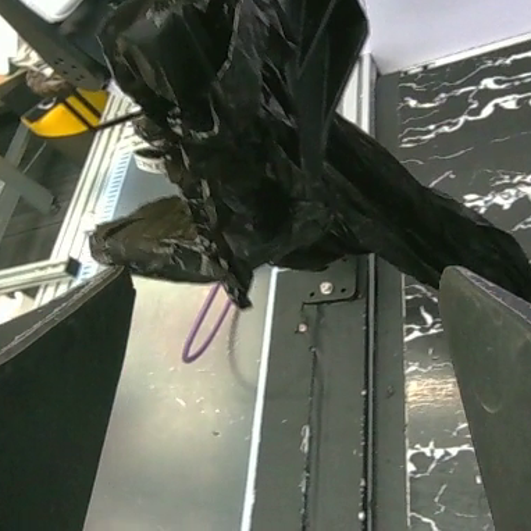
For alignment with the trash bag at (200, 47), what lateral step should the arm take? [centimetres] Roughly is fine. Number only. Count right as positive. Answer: -2
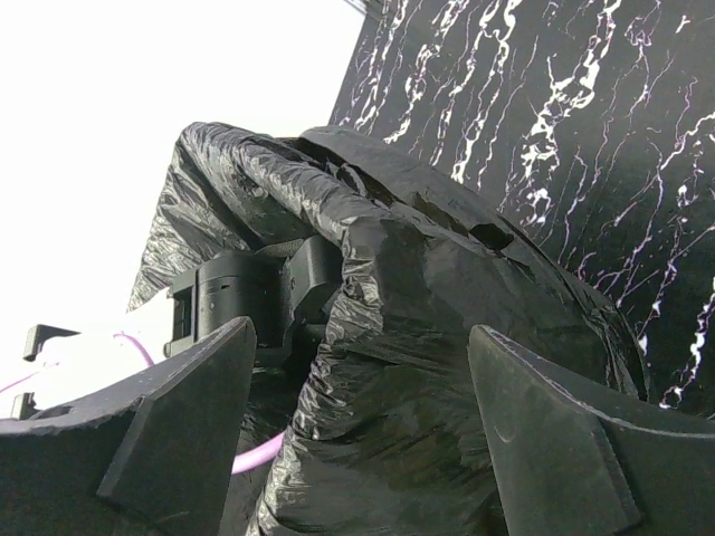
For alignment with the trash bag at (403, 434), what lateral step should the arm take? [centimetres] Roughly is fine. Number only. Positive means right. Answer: 2
